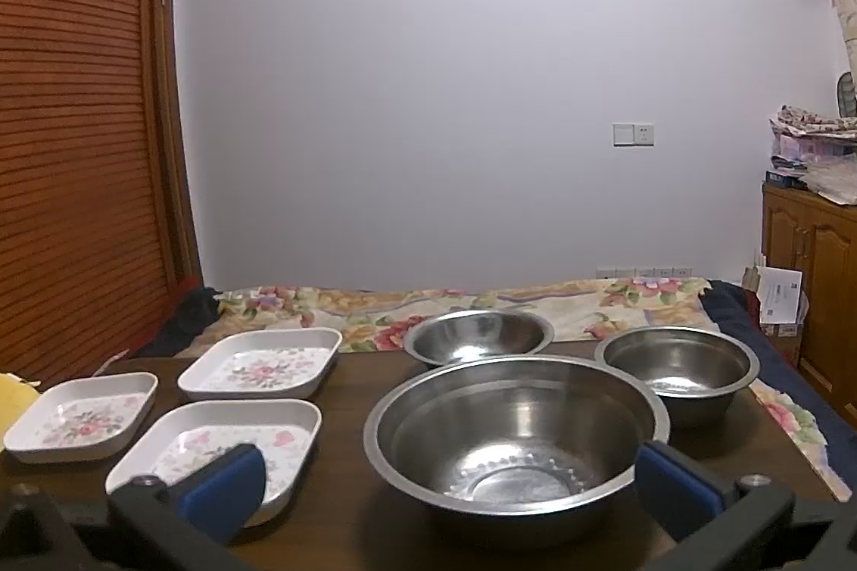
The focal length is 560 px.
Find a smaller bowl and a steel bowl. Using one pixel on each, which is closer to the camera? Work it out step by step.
Smaller bowl: pixel (460, 336), depth ≈ 50.7 cm
Steel bowl: pixel (519, 449), depth ≈ 35.1 cm
Comparison: 35.1 < 50.7
Closer to the camera: steel bowl
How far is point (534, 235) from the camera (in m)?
2.13
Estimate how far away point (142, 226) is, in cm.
122.7
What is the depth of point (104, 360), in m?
1.07
